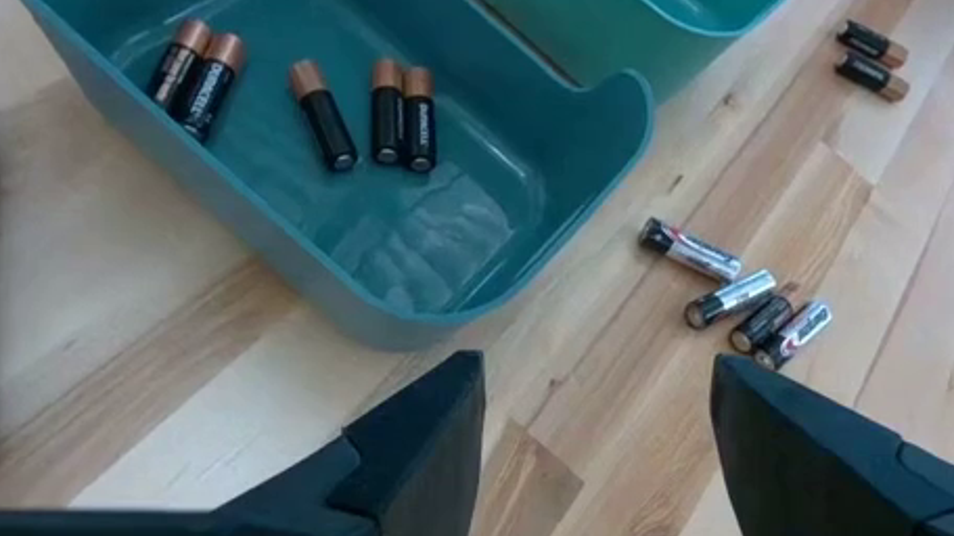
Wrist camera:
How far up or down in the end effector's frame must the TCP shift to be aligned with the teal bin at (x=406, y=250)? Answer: 3 cm down
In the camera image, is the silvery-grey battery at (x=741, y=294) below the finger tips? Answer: no
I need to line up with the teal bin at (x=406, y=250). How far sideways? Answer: 7 cm left
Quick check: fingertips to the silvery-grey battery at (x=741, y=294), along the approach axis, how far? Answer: 20 cm
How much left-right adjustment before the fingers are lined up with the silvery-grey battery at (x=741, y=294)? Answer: 8 cm right
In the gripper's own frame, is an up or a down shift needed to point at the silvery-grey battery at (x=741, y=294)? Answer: down
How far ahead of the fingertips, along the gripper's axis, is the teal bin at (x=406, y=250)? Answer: 17 cm
